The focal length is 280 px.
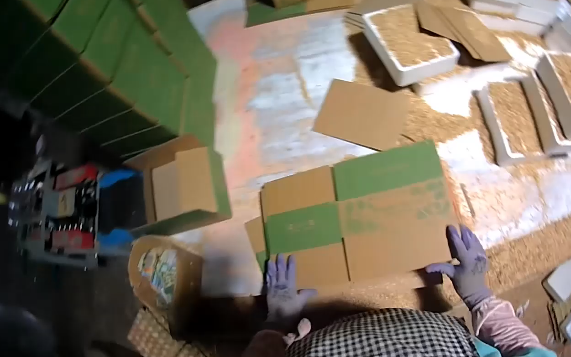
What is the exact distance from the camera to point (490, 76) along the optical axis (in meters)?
0.640

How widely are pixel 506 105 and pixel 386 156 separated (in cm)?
39.5

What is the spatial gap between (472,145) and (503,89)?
0.193 metres

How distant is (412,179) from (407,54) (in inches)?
12.58

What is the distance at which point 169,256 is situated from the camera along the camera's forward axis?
70.8 centimetres

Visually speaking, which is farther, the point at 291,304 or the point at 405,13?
the point at 405,13

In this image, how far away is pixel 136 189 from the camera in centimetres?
96.0

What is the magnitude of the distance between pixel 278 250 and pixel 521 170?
689 mm

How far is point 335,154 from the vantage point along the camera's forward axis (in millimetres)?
727

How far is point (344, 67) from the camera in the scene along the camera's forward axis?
787mm

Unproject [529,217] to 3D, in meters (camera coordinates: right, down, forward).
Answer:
(0.632, 0.112, 0.526)

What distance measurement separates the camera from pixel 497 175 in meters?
0.592

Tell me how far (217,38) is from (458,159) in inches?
37.18

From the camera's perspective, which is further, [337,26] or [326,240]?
[337,26]

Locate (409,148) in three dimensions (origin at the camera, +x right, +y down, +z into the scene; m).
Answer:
(0.264, -0.065, 0.559)

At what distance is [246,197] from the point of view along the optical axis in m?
0.777

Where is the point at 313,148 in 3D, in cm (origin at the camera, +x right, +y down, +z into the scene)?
(7.4, -7.9, 75.1)

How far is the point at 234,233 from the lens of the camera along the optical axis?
73.6 centimetres

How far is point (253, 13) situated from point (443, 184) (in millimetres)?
909

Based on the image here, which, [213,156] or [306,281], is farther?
[213,156]

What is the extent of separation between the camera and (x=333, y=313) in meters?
0.626
